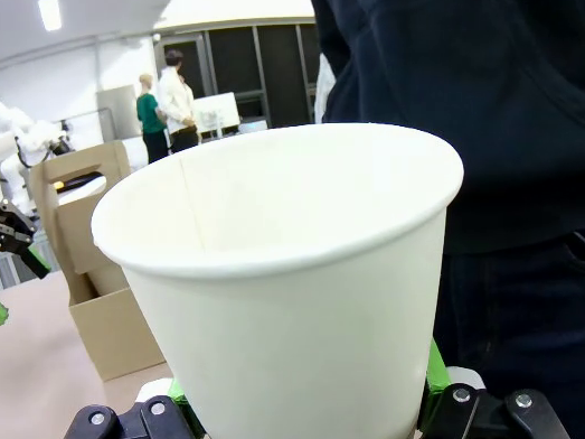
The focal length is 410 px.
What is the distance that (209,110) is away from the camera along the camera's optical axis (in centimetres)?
494.4

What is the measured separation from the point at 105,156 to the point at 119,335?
189 millimetres

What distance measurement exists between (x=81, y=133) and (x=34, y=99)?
3.098 feet

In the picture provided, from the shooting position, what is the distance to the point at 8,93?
477.0cm

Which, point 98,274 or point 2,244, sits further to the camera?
point 98,274

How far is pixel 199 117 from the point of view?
486.4 centimetres

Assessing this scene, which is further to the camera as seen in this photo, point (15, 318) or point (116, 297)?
point (15, 318)

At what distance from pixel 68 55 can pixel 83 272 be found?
615.8 centimetres

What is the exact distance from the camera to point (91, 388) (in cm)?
35.9

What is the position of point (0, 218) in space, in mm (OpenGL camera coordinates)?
(-332, 4, -381)

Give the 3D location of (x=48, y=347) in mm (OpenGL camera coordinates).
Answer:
(-317, -162, -444)

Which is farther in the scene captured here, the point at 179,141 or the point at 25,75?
the point at 25,75

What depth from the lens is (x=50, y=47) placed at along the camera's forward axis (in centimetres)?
492.1

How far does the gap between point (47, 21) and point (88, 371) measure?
16.153 feet

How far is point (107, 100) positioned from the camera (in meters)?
5.484

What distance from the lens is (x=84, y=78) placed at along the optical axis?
17.430 feet

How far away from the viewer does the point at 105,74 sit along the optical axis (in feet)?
17.858

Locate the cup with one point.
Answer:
(291, 283)
